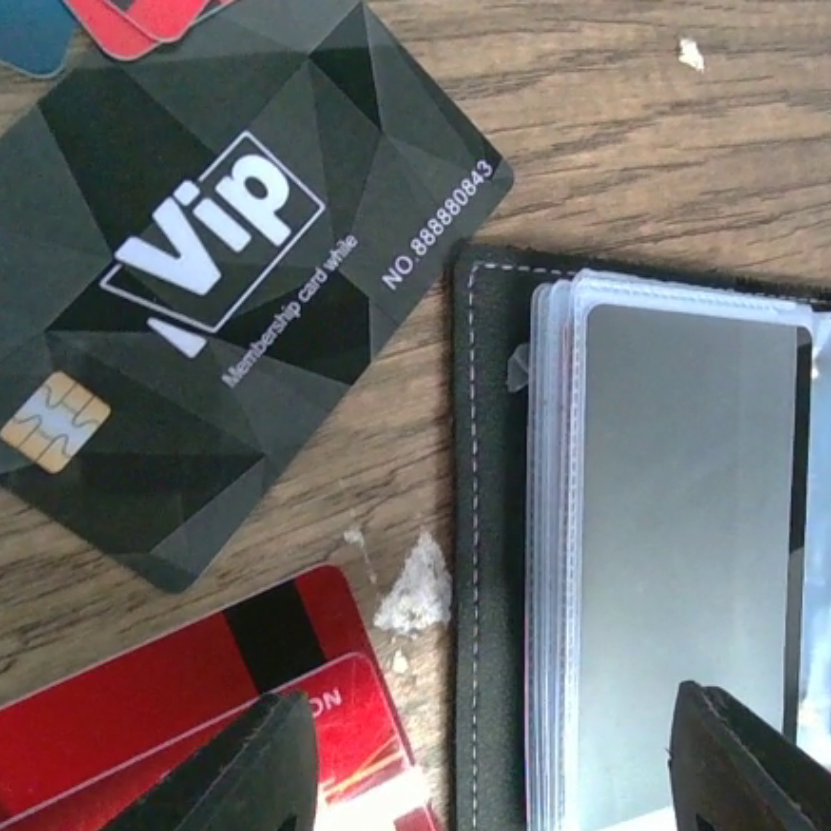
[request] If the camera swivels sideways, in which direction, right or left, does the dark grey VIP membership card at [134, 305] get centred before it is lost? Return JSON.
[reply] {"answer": "left"}
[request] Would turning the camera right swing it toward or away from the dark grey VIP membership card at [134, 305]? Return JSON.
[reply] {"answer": "away from"}
